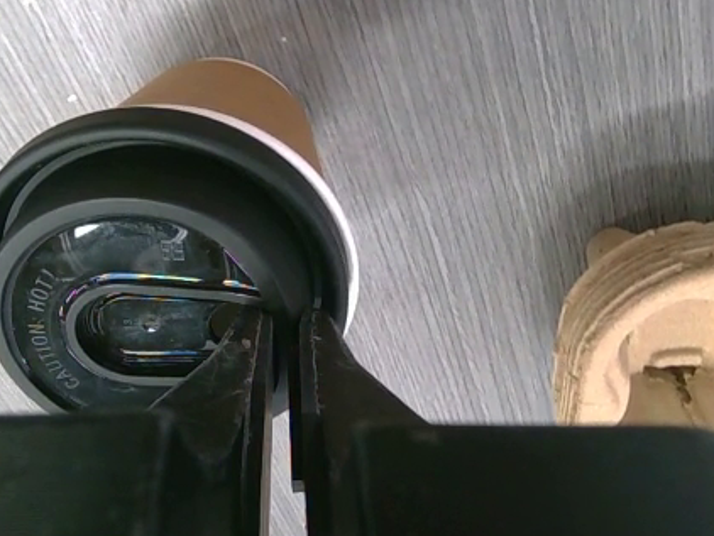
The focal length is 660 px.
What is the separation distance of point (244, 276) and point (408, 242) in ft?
0.445

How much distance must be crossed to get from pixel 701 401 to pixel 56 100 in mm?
265

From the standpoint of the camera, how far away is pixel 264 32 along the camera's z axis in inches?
8.55

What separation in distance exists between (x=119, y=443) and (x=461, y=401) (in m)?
0.284

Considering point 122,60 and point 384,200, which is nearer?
point 122,60

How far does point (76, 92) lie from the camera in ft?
0.736

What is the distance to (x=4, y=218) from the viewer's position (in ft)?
0.452

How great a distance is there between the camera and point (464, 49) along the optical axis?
0.224 metres

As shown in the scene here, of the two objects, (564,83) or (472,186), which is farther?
(472,186)

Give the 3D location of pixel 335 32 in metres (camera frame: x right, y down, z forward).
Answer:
(-0.007, -0.079, 0.219)

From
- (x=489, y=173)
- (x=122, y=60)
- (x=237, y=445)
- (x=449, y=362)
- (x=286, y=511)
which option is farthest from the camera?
(x=286, y=511)

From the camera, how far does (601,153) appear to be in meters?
0.248

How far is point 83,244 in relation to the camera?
0.429 feet

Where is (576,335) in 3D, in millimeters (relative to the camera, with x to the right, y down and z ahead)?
(71, 22, 223)

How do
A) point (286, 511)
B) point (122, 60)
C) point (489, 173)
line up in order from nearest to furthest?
point (122, 60) < point (489, 173) < point (286, 511)

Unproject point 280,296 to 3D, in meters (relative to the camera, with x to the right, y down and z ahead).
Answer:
(-0.016, 0.006, 0.136)

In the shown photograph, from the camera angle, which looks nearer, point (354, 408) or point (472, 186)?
point (354, 408)

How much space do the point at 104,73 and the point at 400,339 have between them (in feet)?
0.527

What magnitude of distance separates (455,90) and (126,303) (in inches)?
5.60

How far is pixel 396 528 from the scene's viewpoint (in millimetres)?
39

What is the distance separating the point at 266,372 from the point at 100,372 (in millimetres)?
55

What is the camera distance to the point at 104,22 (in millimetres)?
212

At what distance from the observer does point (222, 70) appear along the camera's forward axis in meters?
0.195
